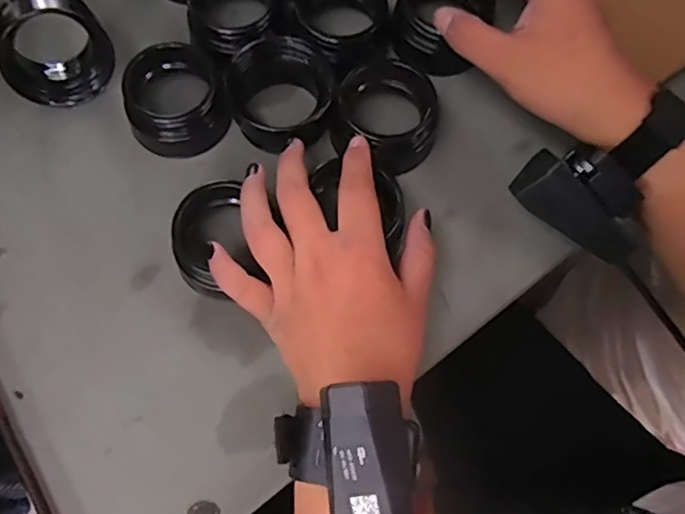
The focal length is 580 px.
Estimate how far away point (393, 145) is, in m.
0.338
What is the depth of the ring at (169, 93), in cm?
35.1
